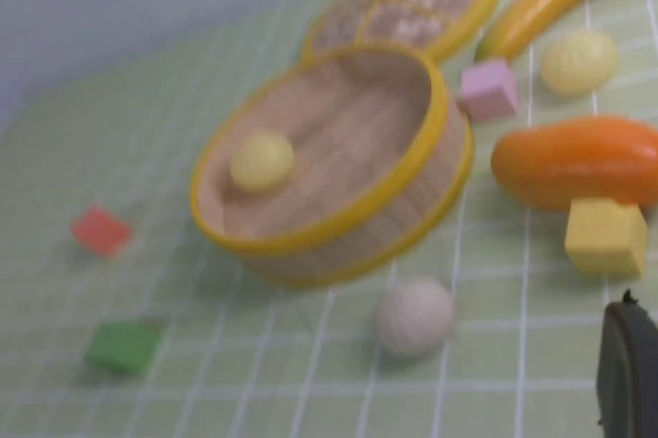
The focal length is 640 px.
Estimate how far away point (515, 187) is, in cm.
41.3
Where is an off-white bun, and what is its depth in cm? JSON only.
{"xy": [414, 315], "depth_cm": 38.6}
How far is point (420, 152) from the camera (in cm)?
43.0
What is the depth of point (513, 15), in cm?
54.4
